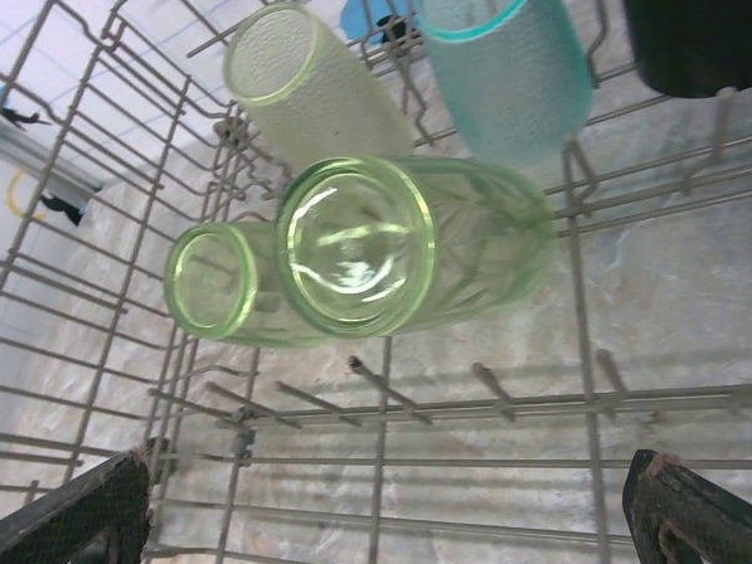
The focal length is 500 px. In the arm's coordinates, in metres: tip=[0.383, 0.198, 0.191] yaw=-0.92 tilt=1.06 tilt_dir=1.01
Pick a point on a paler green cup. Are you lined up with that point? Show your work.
Paler green cup: pixel (397, 244)
Going straight down, the gripper lands at: (590, 529)
Gap right in the picture ≈ -0.010 m
Gap up in the picture ≈ 0.072 m
Picture right, in the arm's axes = (cos(yaw), sin(yaw)) = (cos(-0.92), sin(-0.92)) = (0.606, -0.796)
Picture up, in the arm's axes = (-sin(yaw), cos(yaw)) = (0.796, 0.606)
Move = gap right × picture right + gap up × picture up = -0.010 × (0.606, -0.796) + 0.072 × (0.796, 0.606) = (0.051, 0.052) m
Goal = tip + move = (0.383, 0.198) + (0.051, 0.052) = (0.434, 0.250) m
Length of the move = √(0.051² + 0.052²) = 0.073 m
Lined up (within 0.02 m)? 0.073 ≥ 0.02, so no
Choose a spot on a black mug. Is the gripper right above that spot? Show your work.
Black mug: pixel (699, 45)
Going straight down, the gripper lands at: (590, 529)
Gap right in the picture ≈ 0.095 m
Gap up in the picture ≈ 0.169 m
Picture right, in the arm's axes = (cos(yaw), sin(yaw)) = (cos(-0.92), sin(-0.92)) = (0.606, -0.796)
Picture up, in the arm's axes = (-sin(yaw), cos(yaw)) = (0.796, 0.606)
Move = gap right × picture right + gap up × picture up = 0.095 × (0.606, -0.796) + 0.169 × (0.796, 0.606) = (0.192, 0.027) m
Goal = tip + move = (0.383, 0.198) + (0.192, 0.027) = (0.575, 0.225) m
Length of the move = √(0.192² + 0.027²) = 0.194 m
Lined up (within 0.02 m)? 0.194 ≥ 0.02, so no
